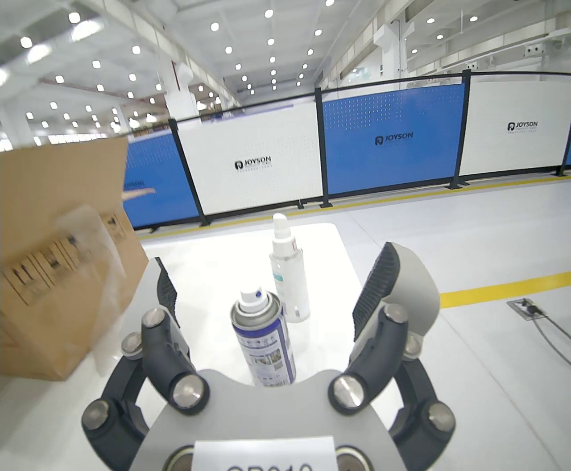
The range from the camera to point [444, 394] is 66.7 centimeters.
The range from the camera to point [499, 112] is 197.7 centimeters.
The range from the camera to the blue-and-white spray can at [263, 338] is 16.6 centimeters.
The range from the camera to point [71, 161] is 25.3 centimeters.
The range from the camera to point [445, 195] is 209.2 centimeters.
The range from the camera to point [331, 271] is 35.8 centimeters.
